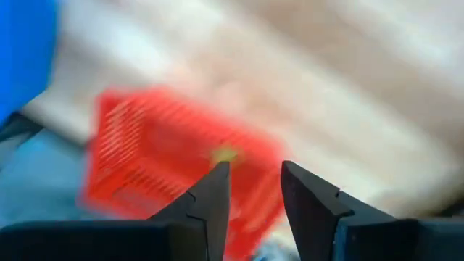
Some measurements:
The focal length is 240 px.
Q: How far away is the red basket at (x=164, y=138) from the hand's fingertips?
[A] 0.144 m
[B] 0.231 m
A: [A]
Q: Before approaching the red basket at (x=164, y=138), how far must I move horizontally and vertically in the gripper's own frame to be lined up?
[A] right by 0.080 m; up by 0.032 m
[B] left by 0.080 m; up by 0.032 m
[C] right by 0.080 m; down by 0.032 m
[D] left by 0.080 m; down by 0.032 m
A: [D]
